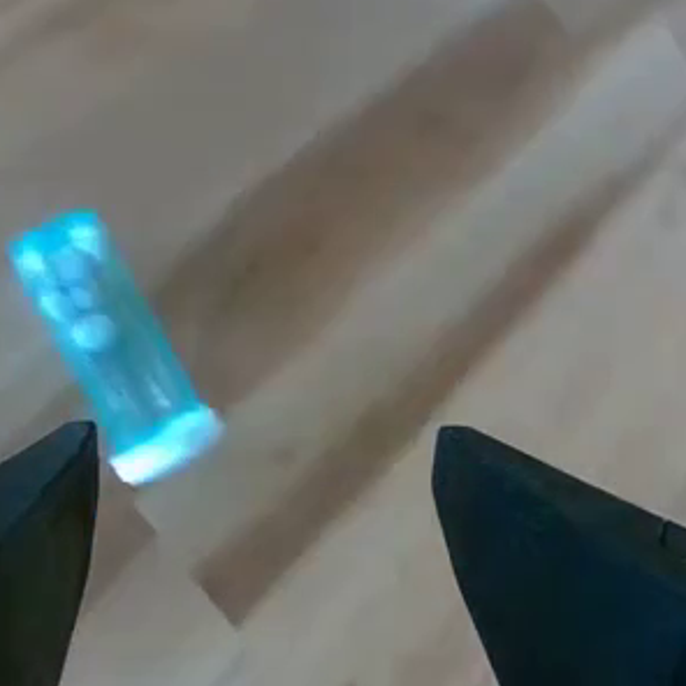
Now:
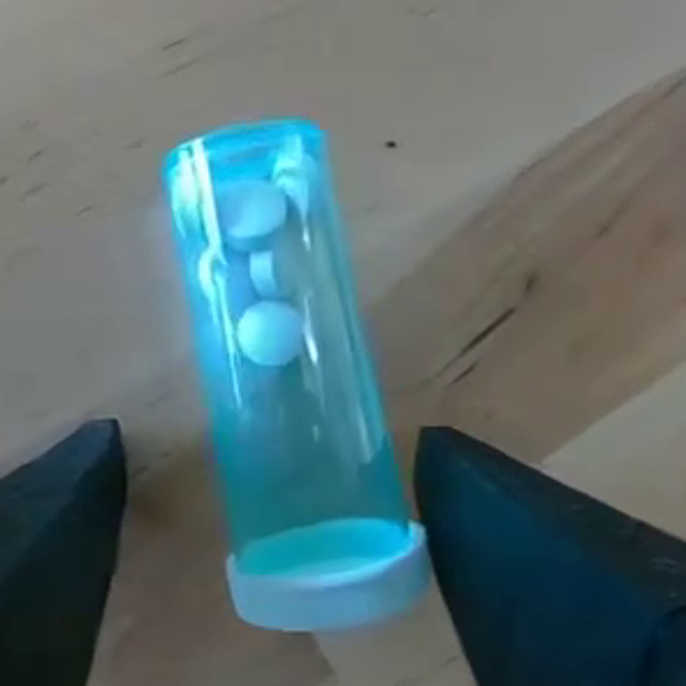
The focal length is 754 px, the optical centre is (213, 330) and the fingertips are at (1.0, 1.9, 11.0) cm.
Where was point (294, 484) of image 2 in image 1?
[137, 405]
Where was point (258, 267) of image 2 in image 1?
[78, 295]
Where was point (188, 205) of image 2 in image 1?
[29, 269]
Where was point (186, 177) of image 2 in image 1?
[26, 255]
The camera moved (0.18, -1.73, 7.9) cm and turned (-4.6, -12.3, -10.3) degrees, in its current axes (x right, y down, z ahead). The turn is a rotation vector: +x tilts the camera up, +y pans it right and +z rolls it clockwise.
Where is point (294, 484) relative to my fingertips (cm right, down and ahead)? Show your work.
In image 1: (137, 405)
Lens distortion: small
Corrected for the turn = (137, 405) rotated by (4.6, 12.3, 10.3) degrees = (292, 344)
Shift in y = 344 - 484 = -140 px
Pixels from centre = 344 - 330 = 14 px
Depth = (focal length · move down - pixels from centre · move ahead) / shift = (754 · (-1.73) - 14 · 7.9) / (-140) = (-1304.42 - 110.6) / (-140) = -1415.02 / (-140) = 10.1 cm
Right of the camera = (x - centre x) · depth / focal length = (294 - 213) · 10.1 / 754 = 1.1 cm
Down from the camera = (y - centre y) · depth / focal length = (484 - 330) · 10.1 / 754 = 2.1 cm
Offset = (right, down, depth) - fingertips = (1.1, 2.1, 10.1) - (1.0, 1.9, 11.0) = (0.1, 0.2, -0.9) cm
Between the fingers? yes
